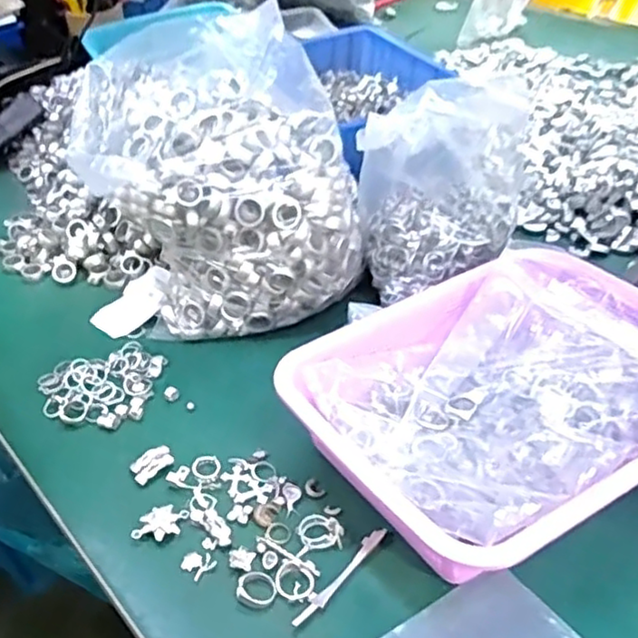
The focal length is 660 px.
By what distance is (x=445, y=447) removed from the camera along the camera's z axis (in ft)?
1.630

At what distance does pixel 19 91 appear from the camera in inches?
39.52

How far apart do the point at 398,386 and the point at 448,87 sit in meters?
0.244

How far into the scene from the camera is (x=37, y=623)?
1.109m

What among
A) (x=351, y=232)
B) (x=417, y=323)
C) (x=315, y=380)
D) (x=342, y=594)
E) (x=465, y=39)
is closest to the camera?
(x=342, y=594)

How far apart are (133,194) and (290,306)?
17.3 cm

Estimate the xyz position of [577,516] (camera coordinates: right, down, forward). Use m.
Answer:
(0.149, 0.117, 0.397)

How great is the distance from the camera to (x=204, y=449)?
0.528 meters

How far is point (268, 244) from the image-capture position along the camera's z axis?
23.25 inches

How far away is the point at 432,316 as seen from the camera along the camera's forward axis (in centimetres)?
57.8

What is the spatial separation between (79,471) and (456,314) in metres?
0.340

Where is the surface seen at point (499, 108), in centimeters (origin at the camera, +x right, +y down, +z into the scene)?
(23.1, -26.9, 98.2)

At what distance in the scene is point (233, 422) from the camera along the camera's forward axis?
55.5 centimetres

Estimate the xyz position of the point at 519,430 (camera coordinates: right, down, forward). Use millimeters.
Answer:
(144, 84, 499)

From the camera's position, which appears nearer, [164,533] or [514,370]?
[164,533]

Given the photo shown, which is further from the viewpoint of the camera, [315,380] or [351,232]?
[351,232]

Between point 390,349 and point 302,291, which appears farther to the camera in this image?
point 302,291

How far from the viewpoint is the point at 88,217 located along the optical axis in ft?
2.446

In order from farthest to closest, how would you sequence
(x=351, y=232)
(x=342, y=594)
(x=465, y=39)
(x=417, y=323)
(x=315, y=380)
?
1. (x=465, y=39)
2. (x=351, y=232)
3. (x=417, y=323)
4. (x=315, y=380)
5. (x=342, y=594)

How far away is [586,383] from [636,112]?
55.2cm

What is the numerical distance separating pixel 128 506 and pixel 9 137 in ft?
2.196

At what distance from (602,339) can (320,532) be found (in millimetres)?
255

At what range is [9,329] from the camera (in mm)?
657
